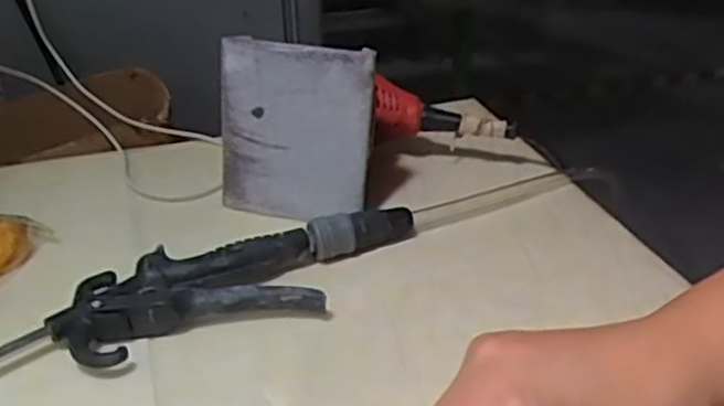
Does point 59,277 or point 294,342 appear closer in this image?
point 294,342

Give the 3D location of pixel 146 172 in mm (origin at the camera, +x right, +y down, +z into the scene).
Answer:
(-178, -25, 631)

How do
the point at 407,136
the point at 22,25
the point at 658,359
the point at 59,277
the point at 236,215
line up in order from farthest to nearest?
the point at 22,25 → the point at 407,136 → the point at 236,215 → the point at 59,277 → the point at 658,359

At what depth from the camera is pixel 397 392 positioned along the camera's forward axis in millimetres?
411

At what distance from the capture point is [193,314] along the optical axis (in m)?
0.454

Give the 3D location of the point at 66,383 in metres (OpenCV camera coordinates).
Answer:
(-0.163, 0.100, 0.422)

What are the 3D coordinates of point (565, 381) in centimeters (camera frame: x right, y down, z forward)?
(6.4, 5.6, 24.0)

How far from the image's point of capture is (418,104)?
0.623 meters

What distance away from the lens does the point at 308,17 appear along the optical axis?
1218 millimetres

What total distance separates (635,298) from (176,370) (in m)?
0.277

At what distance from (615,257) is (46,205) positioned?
0.399 metres

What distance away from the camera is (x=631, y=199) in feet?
6.996

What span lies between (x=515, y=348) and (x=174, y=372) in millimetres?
246

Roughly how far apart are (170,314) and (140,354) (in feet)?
0.091

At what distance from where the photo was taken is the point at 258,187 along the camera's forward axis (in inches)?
22.36

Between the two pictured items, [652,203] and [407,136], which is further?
[652,203]

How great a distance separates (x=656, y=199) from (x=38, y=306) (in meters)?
1.944

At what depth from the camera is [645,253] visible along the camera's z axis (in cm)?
50.6

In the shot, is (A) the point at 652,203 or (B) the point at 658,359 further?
(A) the point at 652,203

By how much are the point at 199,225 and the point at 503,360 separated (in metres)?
0.376

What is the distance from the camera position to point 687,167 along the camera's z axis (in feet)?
7.185

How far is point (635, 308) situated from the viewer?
46.2 cm

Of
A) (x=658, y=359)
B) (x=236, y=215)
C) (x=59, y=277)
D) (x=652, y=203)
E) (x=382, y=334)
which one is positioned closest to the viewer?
(x=658, y=359)
